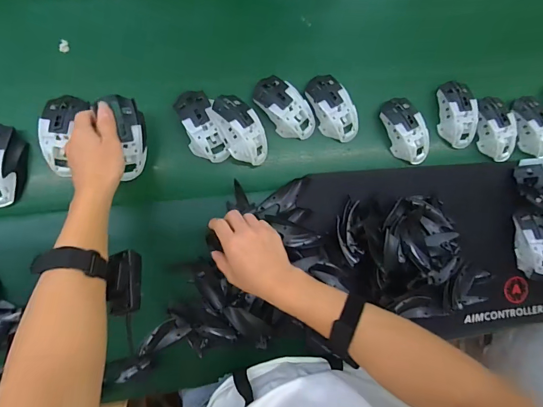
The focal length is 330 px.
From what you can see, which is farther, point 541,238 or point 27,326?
point 541,238

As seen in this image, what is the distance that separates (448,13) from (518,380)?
31.78 inches

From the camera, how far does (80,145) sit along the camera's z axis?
398 mm

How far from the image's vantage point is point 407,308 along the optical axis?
57.0 centimetres

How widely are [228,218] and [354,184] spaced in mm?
231

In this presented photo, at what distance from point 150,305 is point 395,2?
73.7cm

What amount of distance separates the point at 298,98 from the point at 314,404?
0.423 m

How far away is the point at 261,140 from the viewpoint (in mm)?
524

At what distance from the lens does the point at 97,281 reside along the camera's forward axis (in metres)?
0.338

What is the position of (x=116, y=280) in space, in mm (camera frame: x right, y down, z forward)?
(-166, 83, 358)

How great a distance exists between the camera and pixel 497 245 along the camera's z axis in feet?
1.979

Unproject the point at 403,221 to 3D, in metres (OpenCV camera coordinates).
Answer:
(0.215, 0.029, 0.541)

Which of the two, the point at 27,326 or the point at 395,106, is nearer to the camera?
the point at 27,326

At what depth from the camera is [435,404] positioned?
1.030 ft

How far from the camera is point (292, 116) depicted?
534mm

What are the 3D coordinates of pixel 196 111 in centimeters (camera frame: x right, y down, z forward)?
(-11.4, -13.9, 50.6)

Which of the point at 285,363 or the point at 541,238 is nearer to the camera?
the point at 285,363

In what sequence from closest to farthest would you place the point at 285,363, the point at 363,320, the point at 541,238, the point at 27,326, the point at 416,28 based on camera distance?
the point at 27,326, the point at 363,320, the point at 285,363, the point at 541,238, the point at 416,28

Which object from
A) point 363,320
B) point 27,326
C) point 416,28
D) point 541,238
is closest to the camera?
point 27,326

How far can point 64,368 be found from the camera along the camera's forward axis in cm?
27.5

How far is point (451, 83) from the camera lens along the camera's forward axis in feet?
1.931

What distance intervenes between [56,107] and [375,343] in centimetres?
54.1

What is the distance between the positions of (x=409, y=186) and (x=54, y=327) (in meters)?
0.529
